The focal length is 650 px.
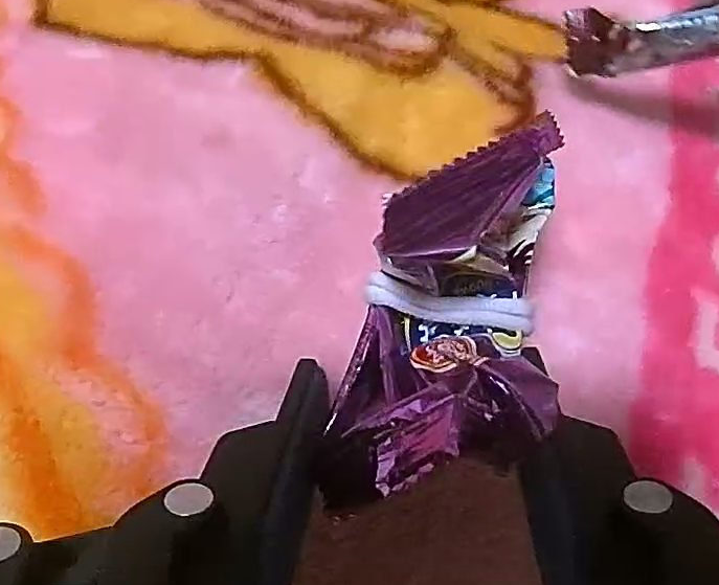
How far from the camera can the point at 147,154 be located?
0.147 m

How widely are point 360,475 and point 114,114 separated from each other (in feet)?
0.358

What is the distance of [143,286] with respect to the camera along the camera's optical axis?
12.9 centimetres

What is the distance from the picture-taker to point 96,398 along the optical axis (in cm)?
11.4

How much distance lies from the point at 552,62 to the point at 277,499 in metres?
0.179

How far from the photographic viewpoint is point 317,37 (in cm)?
18.4

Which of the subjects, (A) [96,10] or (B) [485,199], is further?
(A) [96,10]

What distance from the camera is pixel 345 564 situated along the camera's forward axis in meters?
0.111

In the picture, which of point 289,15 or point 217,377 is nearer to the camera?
point 217,377

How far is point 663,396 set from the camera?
0.144 metres

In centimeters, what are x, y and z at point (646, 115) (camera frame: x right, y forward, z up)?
(9.8, 20.0, 6.0)

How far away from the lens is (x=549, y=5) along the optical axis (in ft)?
0.767

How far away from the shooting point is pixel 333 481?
10.2cm

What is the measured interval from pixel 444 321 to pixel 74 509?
0.073 meters

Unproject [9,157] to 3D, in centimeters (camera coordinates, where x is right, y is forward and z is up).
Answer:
(-8.5, 13.6, 3.0)

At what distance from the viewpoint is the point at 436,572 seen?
0.113 metres

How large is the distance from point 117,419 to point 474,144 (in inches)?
4.66

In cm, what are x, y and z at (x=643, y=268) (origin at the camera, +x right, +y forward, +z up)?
(7.7, 16.5, 0.6)

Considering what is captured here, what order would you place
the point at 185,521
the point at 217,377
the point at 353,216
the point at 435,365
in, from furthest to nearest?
1. the point at 353,216
2. the point at 217,377
3. the point at 435,365
4. the point at 185,521

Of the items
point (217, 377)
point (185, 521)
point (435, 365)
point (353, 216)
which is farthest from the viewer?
point (353, 216)

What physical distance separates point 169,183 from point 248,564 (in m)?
0.097

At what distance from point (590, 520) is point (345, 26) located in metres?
0.163

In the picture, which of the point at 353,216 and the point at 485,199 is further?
the point at 353,216
